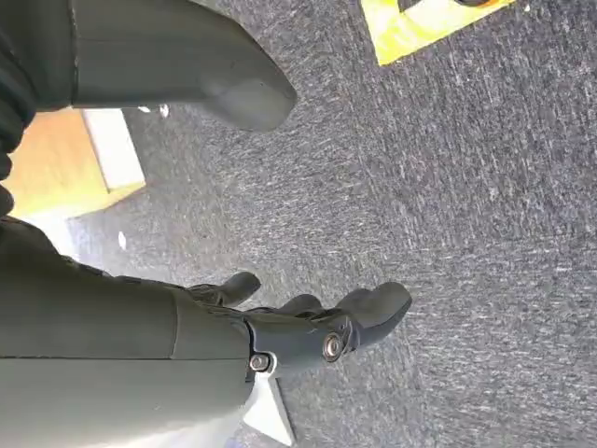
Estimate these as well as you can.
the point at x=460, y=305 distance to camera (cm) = 75.1
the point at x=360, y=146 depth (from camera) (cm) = 81.2
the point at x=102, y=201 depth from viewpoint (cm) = 174.5
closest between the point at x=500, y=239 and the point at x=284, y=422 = point at x=500, y=239
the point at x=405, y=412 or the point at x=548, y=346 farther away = point at x=405, y=412
